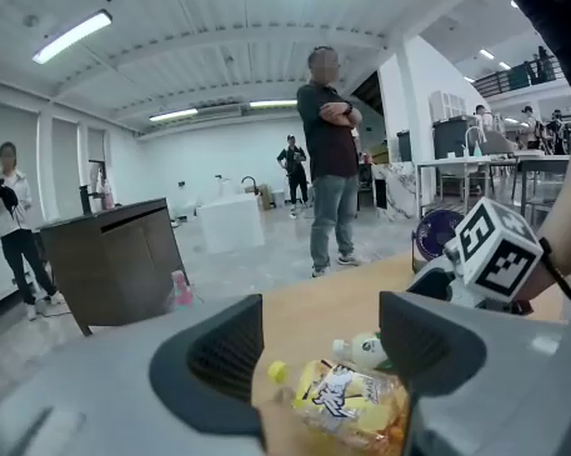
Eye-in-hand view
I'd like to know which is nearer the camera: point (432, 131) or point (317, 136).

Pretty sure it's point (317, 136).

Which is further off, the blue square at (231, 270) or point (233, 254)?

I don't see a blue square.

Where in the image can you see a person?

(330, 180)

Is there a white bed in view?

no

